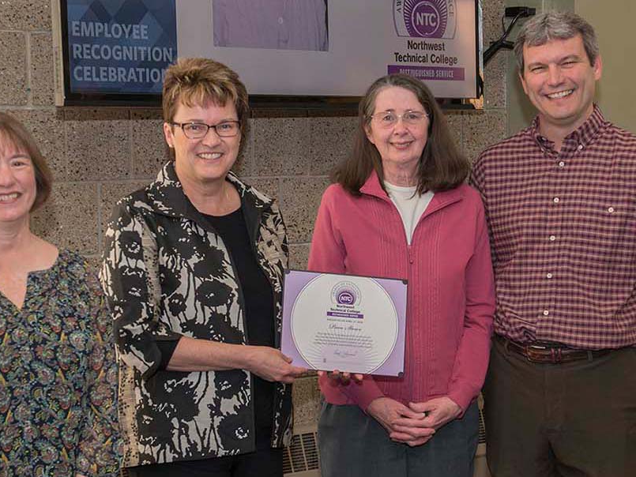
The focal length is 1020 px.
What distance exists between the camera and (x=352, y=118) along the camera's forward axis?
3627 millimetres

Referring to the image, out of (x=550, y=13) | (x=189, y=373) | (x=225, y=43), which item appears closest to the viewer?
(x=189, y=373)

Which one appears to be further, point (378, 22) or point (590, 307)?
point (378, 22)

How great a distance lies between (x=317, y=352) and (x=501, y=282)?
1.93 feet

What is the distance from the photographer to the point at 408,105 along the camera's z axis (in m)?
2.47

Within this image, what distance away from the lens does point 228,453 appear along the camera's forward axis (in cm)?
227

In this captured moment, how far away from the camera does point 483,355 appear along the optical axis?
8.23 ft

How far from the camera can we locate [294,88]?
3372mm

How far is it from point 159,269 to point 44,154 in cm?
101

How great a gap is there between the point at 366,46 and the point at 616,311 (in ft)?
4.53

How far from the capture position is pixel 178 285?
2258mm

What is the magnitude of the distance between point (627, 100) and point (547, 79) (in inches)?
47.6

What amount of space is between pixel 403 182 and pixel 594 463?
34.0 inches

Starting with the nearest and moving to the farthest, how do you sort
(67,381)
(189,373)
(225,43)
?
(67,381) → (189,373) → (225,43)

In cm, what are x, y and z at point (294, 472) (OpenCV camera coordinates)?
(-8, 79, 344)

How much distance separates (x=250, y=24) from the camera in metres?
3.27

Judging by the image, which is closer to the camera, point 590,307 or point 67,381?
point 67,381

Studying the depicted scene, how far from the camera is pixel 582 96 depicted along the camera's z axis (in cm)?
264

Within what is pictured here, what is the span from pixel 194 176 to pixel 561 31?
1.03 metres

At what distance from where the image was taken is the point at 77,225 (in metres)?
3.15

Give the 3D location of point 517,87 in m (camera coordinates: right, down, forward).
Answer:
(0.76, -0.57, 3.89)

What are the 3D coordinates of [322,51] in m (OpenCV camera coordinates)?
(0.02, -0.63, 3.42)

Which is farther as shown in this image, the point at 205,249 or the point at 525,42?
the point at 525,42
